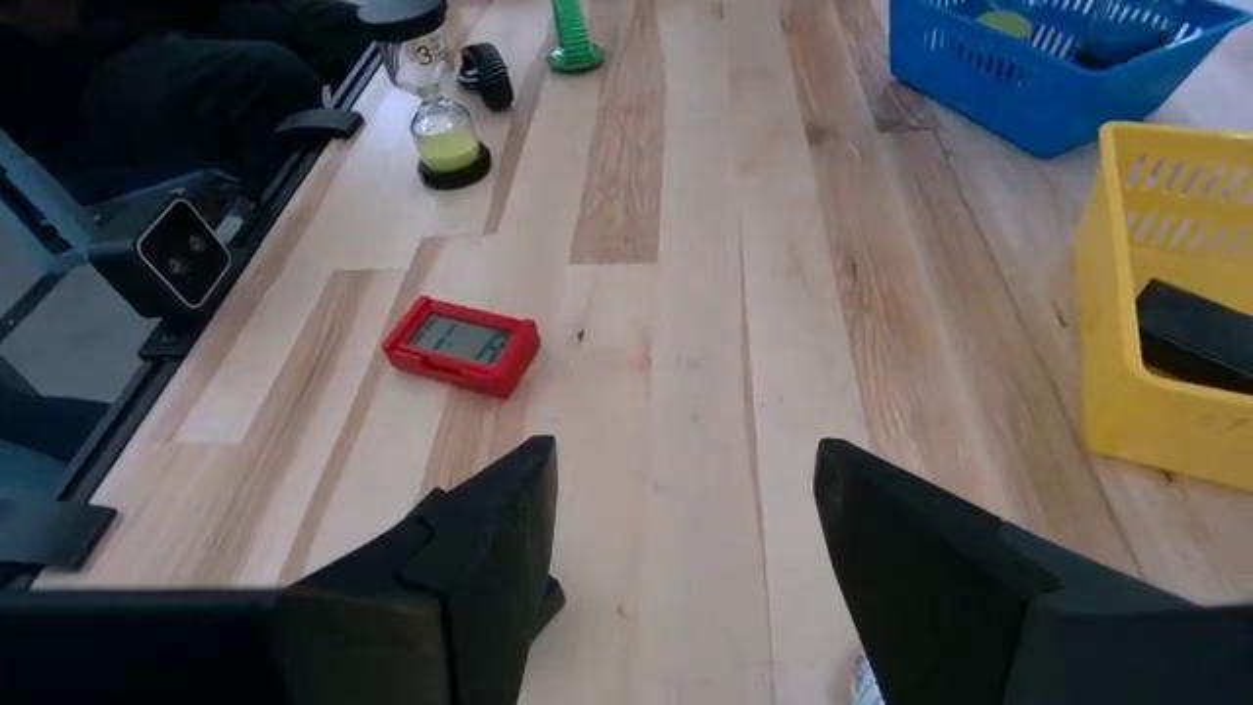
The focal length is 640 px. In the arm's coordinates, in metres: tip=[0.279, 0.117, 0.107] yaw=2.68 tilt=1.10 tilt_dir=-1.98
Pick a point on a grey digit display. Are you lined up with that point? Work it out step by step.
Grey digit display: at (466, 341)
Going straight down, the gripper lands at: (696, 676)
Offset right in the picture ≈ -0.094 m
Offset up in the picture ≈ 0.140 m
Picture right, in the arm's axes = (cos(yaw), sin(yaw)) = (cos(2.68), sin(2.68)) = (-0.895, 0.445)
Picture up, in the arm's axes = (-sin(yaw), cos(yaw)) = (-0.445, -0.895)
Move = offset right * picture right + offset up * picture up = -0.094 * (-0.895, 0.445) + 0.140 * (-0.445, -0.895) = (0.022, -0.167) m
Goal = tip + move = (0.279, 0.117) + (0.022, -0.167) = (0.301, -0.050) m
Length of the move = sqrt(0.022^2 + (-0.167)^2) = 0.168 m
Lined up (within 0.02 m)? 0.168 >= 0.02, so no
